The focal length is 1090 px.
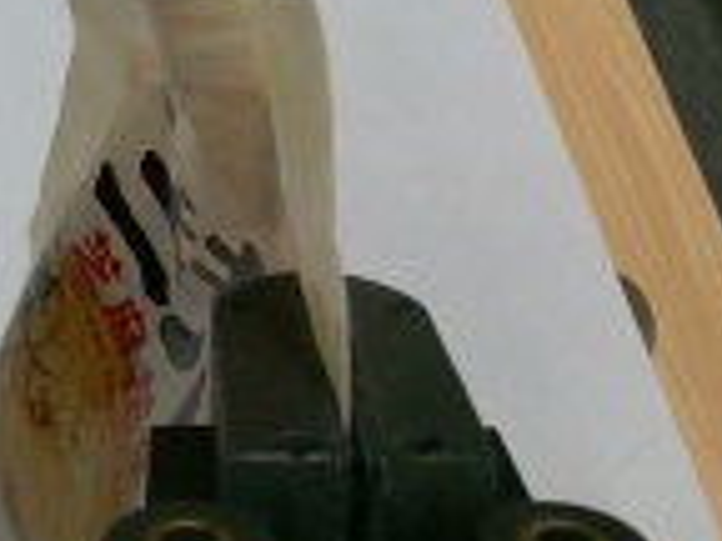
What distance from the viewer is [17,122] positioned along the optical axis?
37.1 centimetres

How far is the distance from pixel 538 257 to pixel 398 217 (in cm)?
6.5

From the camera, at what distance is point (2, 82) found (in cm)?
37.3

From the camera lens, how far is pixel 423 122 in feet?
1.480

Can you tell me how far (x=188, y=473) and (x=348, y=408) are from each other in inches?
0.54

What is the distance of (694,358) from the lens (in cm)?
50.8

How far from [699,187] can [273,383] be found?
483mm

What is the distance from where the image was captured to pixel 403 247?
43.0cm

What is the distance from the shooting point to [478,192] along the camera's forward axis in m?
0.454

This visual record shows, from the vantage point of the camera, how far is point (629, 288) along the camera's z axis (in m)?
0.499

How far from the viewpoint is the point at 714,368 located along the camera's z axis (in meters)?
0.512

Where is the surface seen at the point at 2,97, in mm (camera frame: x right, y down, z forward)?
(-126, -61, 371)

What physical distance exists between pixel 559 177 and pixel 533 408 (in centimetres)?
10.1

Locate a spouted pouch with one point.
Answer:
[157,222]

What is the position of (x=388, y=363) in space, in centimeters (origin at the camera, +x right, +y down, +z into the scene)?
(0.2, 0.8, 9.0)
